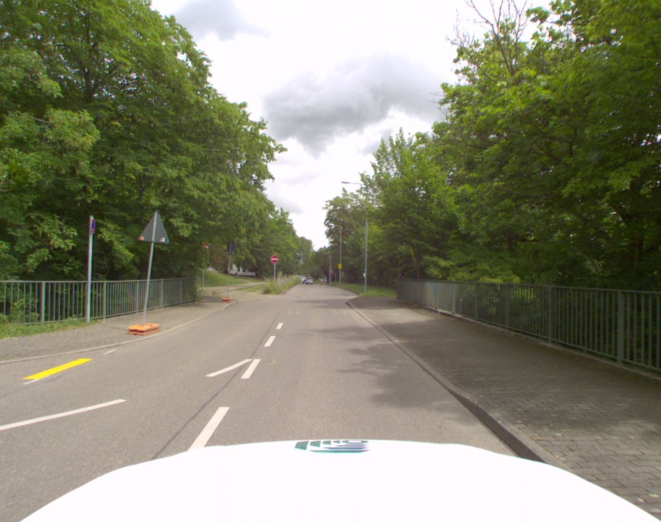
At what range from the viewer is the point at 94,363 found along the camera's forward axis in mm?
7557

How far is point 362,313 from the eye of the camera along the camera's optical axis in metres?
16.6

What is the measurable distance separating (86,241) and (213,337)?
23.3 ft

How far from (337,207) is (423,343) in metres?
56.2

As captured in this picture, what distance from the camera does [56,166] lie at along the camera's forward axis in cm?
1149

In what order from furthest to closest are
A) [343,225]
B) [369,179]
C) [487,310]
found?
[343,225] → [369,179] → [487,310]

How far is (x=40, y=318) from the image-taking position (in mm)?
10922

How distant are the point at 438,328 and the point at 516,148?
5.39m

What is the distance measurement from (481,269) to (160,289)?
12166 mm

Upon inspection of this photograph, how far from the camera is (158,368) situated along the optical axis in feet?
23.8

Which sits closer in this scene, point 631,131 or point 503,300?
point 631,131

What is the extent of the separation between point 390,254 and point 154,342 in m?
25.3

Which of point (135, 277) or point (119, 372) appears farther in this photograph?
point (135, 277)

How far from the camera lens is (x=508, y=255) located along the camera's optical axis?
18.7 meters

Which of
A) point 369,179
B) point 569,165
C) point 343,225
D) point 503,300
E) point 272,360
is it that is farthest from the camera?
point 343,225

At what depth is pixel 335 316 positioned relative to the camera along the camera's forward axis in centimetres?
1629

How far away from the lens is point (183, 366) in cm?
724

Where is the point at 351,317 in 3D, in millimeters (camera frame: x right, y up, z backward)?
(715, -1961, -15563)

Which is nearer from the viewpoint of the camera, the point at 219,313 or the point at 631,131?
the point at 631,131

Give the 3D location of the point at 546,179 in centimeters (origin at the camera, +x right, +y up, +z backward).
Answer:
(372, 138, -783)

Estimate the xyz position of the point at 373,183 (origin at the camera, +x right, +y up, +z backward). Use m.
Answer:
(2.32, 4.19, -24.84)

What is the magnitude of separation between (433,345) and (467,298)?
465 cm

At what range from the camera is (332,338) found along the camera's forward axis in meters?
10.5
